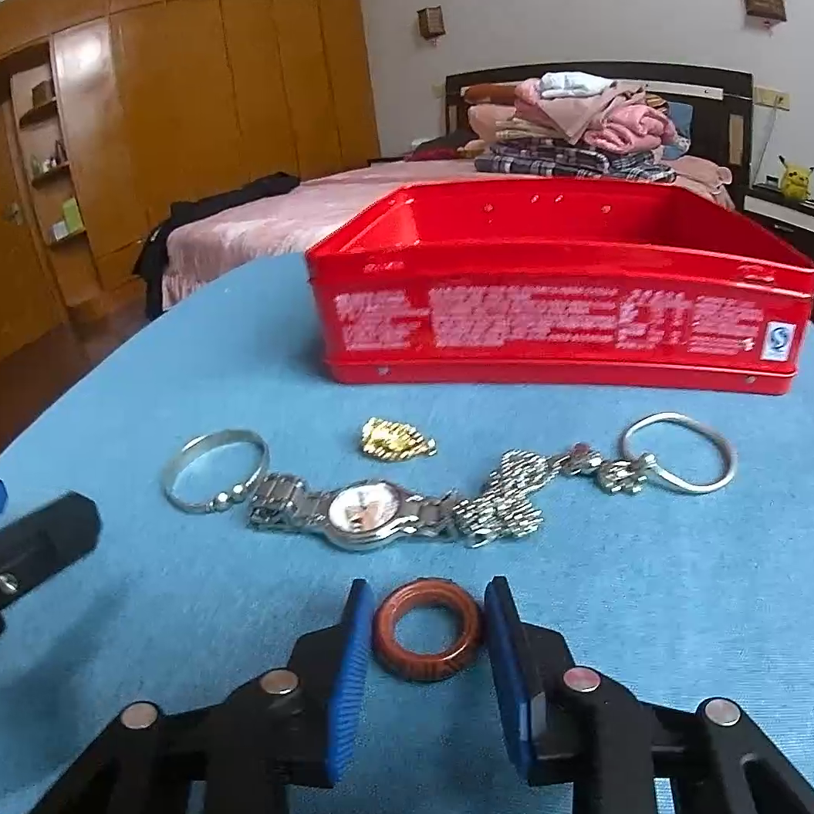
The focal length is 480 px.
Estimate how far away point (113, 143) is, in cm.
189.7
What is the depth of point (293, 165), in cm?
282.8
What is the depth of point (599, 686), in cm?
7.1
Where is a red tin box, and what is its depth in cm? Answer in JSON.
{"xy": [520, 280], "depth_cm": 18.2}
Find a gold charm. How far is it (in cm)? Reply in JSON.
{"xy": [387, 440], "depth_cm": 18.8}
